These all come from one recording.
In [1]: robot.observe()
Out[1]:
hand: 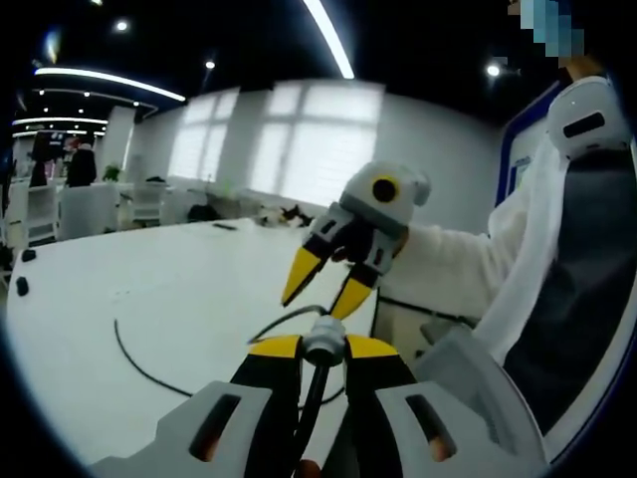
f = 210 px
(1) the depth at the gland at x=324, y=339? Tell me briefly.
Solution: The gland at x=324, y=339 is at a depth of 0.10 m.
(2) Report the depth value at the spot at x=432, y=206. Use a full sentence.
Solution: The image puts the spot at x=432, y=206 at a depth of 2.19 m.
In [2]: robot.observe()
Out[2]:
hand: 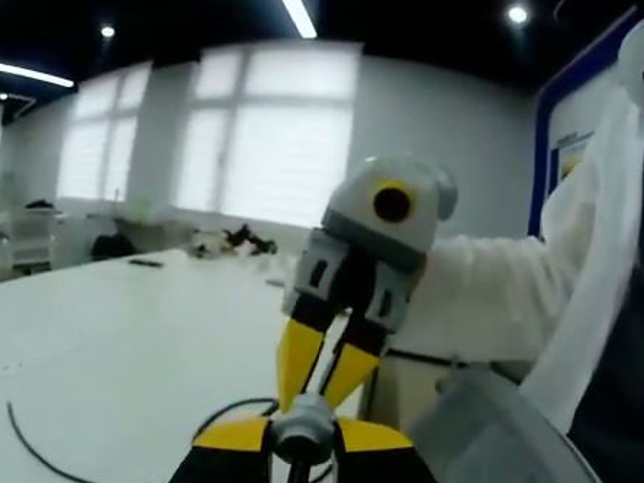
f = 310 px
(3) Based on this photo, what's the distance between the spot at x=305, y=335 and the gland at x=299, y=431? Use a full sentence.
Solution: Measured point to point, the spot at x=305, y=335 and the gland at x=299, y=431 are 0.07 m apart.
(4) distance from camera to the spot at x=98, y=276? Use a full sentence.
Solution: The spot at x=98, y=276 has a depth from the camera of 0.94 m.
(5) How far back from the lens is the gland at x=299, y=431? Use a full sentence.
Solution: From where the picture was taken, the gland at x=299, y=431 is about 0.09 m away.
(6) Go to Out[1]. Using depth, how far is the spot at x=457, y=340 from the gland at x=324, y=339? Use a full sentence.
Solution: The distance separating the spot at x=457, y=340 and the gland at x=324, y=339 is roughly 0.22 m.
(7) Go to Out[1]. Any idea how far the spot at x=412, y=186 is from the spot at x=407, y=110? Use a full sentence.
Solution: Measured point to point, the spot at x=412, y=186 and the spot at x=407, y=110 are 2.63 m apart.
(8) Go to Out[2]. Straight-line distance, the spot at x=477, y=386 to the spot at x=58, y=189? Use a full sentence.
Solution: Measured in 3D, the distance from the spot at x=477, y=386 to the spot at x=58, y=189 is 4.67 m.
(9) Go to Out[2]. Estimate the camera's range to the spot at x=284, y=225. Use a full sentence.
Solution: Seen from the camera, the spot at x=284, y=225 lies at a depth of 2.61 m.
